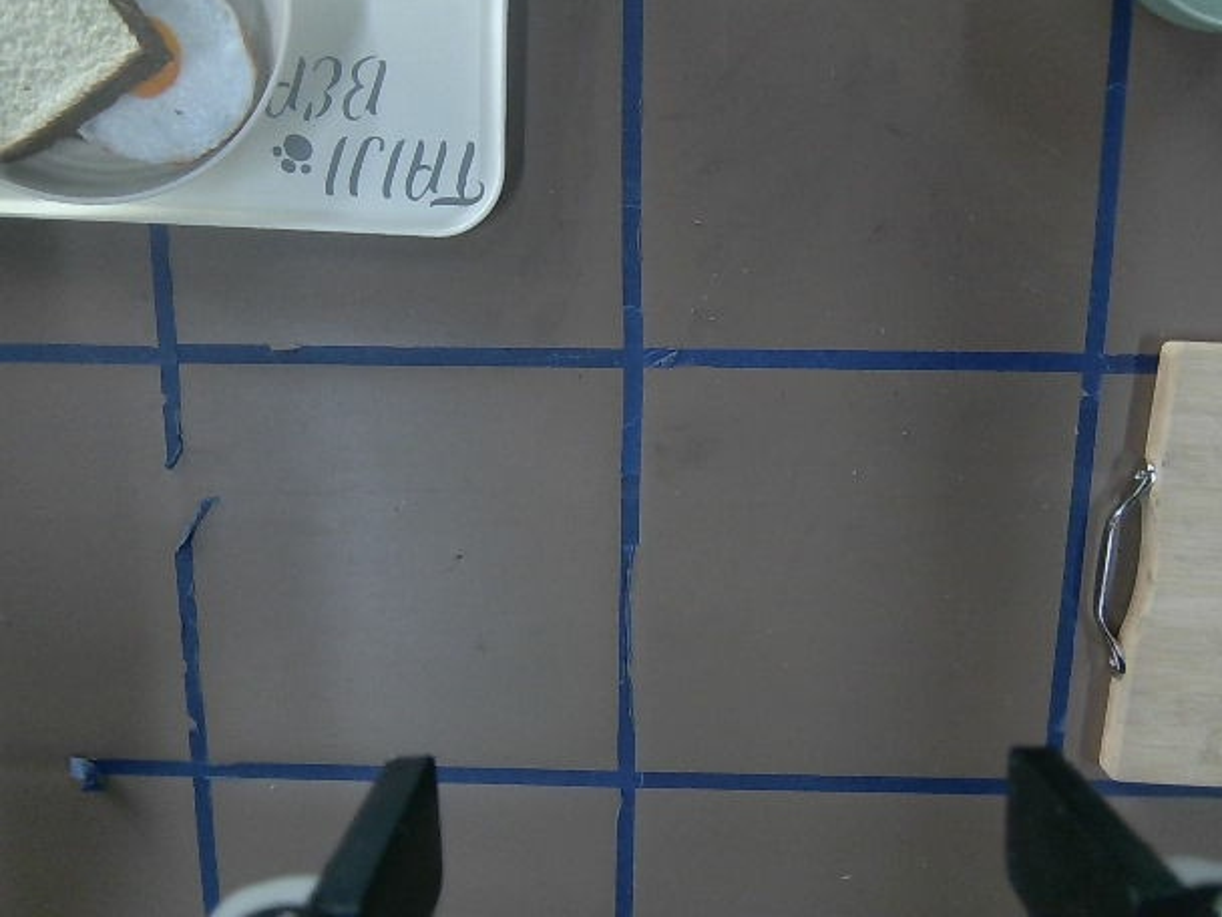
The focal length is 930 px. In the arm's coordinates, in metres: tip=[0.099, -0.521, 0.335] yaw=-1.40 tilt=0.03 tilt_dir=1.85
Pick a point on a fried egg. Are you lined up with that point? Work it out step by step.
Fried egg: at (193, 103)
Spot straight below the gripper: (690, 469)
Error right in the image ≈ -0.239 m
Error up in the image ≈ 0.191 m
Image right, in the arm's axes = (cos(yaw), sin(yaw)) = (cos(-1.40), sin(-1.40)) = (0.170, -0.985)
Image up, in the arm's axes = (-sin(yaw), cos(yaw)) = (0.985, 0.170)
Move = error right × image right + error up × image up = -0.239 × (0.170, -0.985) + 0.191 × (0.985, 0.170) = (0.148, 0.268) m
Goal = tip + move = (0.099, -0.521) + (0.148, 0.268) = (0.247, -0.253) m
Length of the move = √(0.148² + 0.268²) = 0.306 m
Lined up (within 0.02 m)? 0.306 ≥ 0.02, so no
